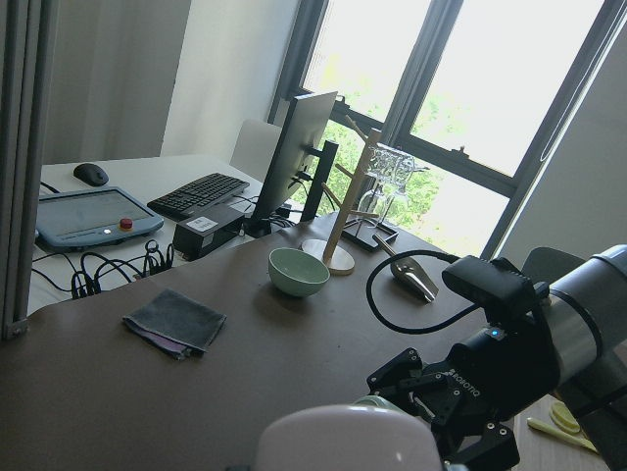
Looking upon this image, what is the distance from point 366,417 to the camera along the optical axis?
0.437ft

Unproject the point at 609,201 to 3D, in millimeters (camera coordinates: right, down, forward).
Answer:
(1404, -173, 2156)

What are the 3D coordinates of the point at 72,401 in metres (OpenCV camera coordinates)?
(-0.296, 0.200, 0.555)

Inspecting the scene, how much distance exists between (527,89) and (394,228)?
161.9cm

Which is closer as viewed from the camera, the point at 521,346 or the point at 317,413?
the point at 317,413

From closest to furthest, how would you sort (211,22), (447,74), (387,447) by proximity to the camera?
(387,447) < (211,22) < (447,74)

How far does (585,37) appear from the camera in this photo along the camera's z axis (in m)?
2.389

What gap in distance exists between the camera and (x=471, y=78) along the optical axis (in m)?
2.679

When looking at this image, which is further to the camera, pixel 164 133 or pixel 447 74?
pixel 447 74

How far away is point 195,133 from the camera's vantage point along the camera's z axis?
266.5 cm

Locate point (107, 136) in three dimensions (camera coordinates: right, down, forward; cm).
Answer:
(-117.6, -57.6, 259.2)

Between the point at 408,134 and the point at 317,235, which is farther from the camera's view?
the point at 408,134

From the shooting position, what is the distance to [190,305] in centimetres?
78.2

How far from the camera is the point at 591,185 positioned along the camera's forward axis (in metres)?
2.189

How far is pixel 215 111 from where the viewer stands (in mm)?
2725

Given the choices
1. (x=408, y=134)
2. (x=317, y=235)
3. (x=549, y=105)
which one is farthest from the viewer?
(x=408, y=134)

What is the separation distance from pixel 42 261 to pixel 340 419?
978mm

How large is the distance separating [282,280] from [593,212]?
6.361 ft

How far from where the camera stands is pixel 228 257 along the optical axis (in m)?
0.996

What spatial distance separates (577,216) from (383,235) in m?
1.385

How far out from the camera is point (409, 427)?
132mm

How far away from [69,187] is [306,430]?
51.40 inches

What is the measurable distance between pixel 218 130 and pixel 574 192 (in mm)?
2022
